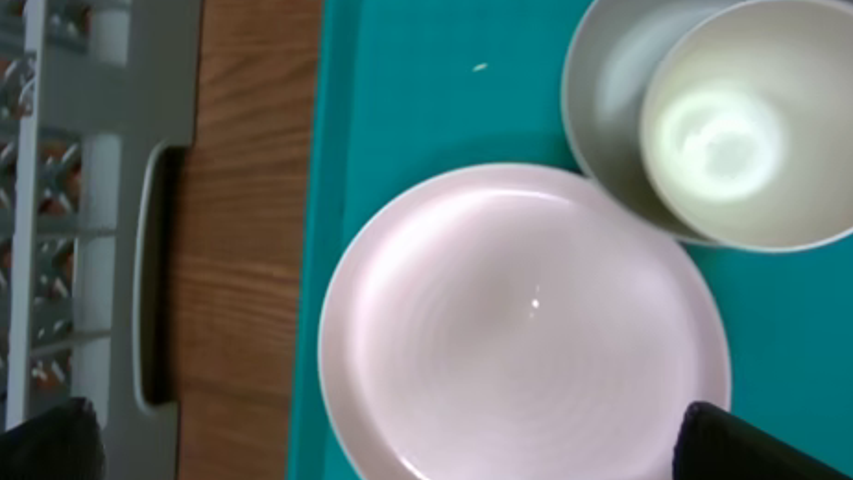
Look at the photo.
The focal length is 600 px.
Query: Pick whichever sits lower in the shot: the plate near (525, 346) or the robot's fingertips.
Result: the robot's fingertips
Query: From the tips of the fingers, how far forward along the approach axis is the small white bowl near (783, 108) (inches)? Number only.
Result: 6.4
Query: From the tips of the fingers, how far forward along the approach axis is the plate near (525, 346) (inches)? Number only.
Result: 6.6
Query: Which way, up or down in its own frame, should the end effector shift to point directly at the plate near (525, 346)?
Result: down
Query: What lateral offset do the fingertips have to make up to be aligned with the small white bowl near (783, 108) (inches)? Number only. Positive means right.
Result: 6.2
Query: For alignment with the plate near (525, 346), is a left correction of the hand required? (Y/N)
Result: N
